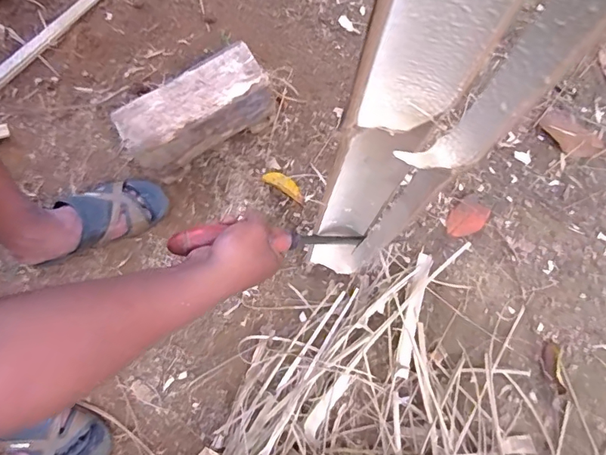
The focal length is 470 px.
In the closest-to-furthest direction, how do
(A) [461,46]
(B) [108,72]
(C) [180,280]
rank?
(A) [461,46] < (C) [180,280] < (B) [108,72]

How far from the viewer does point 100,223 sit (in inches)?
32.84

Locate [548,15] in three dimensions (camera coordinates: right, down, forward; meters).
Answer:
(0.101, -0.087, 0.195)

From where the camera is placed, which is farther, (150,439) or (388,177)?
(150,439)

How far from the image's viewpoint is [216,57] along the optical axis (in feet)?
2.747

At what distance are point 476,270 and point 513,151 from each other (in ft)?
0.833

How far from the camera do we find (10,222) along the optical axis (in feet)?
2.356

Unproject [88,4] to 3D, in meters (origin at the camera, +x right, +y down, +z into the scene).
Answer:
(-0.457, -0.473, 1.010)

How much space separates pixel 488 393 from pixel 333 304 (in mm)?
282

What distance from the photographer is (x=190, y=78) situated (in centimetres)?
82.8

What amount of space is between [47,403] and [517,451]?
68.5 centimetres

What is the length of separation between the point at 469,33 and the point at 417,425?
66.9cm

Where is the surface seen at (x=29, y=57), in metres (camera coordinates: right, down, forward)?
(-0.549, -0.343, 0.954)

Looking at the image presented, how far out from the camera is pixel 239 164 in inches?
36.01

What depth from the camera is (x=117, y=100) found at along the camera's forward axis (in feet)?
3.153

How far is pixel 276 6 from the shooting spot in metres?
1.013

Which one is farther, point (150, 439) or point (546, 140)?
point (546, 140)

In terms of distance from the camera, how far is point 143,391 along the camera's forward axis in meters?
0.808

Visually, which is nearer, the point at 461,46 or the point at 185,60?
the point at 461,46

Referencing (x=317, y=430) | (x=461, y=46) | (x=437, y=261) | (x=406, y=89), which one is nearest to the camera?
(x=461, y=46)

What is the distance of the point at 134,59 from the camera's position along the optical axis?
3.214 ft

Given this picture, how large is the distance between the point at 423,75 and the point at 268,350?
597 mm

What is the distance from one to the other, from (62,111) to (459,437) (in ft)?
3.081
